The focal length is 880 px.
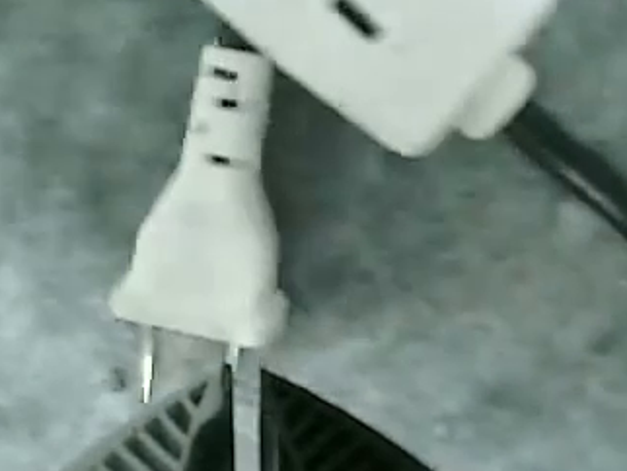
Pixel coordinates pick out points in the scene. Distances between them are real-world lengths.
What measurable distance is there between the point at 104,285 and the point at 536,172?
0.063 metres

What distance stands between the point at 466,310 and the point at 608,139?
3.1 centimetres

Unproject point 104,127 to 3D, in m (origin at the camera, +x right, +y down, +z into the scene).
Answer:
(-0.028, -0.015, 0.120)

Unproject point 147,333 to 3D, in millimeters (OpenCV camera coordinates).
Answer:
(-25, 15, 131)

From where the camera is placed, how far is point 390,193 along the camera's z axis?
0.120 m

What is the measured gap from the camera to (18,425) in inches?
5.43

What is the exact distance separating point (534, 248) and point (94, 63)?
64 millimetres

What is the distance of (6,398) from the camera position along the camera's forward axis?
136mm

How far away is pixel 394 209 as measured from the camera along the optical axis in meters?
0.121

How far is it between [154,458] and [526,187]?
0.196 feet

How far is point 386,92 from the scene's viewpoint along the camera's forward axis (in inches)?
3.84

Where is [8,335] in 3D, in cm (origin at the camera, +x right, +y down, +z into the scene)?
(-4.6, 1.5, 13.3)

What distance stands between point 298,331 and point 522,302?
0.107 feet

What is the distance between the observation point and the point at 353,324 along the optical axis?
12.8cm

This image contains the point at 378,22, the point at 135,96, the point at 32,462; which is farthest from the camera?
the point at 32,462

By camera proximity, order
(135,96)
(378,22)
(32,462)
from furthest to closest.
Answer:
(32,462) → (135,96) → (378,22)

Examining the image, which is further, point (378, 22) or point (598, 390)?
point (598, 390)

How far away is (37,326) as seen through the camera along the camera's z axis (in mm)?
132

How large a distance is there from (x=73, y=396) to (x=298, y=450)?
4.6 cm

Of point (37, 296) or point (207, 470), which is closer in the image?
point (207, 470)

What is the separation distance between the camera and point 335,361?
130 millimetres

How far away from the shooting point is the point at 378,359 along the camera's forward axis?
5.10 inches

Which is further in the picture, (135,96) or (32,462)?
(32,462)
